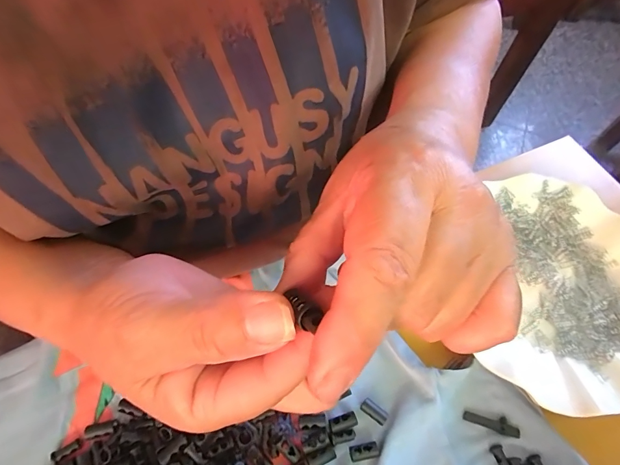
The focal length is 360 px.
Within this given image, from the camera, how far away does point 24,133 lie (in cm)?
16.4

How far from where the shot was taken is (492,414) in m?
0.249

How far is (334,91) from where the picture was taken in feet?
0.620

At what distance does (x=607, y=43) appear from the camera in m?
1.416

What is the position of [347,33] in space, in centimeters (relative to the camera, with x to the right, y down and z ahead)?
(1.8, -9.9, 17.9)

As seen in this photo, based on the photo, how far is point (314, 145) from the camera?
0.204 metres

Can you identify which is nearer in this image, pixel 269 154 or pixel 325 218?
pixel 325 218

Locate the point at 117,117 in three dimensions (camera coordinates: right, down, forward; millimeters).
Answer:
(-93, -56, 176)

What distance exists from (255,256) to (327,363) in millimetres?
170

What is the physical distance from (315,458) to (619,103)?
157.2cm

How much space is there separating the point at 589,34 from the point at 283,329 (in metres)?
1.888

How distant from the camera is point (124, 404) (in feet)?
0.777

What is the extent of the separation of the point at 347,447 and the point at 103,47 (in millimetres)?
264

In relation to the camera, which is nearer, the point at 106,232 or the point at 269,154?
the point at 269,154

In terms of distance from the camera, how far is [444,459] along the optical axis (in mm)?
235

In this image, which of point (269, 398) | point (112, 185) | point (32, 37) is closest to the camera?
point (269, 398)

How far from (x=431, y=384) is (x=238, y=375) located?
167mm

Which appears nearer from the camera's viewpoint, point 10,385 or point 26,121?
point 26,121

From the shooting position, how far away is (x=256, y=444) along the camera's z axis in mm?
232

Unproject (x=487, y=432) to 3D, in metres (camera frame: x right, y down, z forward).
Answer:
(0.119, 0.134, 0.243)

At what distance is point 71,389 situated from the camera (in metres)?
0.247

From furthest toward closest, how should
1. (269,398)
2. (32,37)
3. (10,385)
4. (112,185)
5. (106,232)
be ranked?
(10,385) > (106,232) > (112,185) > (32,37) > (269,398)

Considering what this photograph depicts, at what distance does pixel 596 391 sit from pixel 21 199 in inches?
14.21
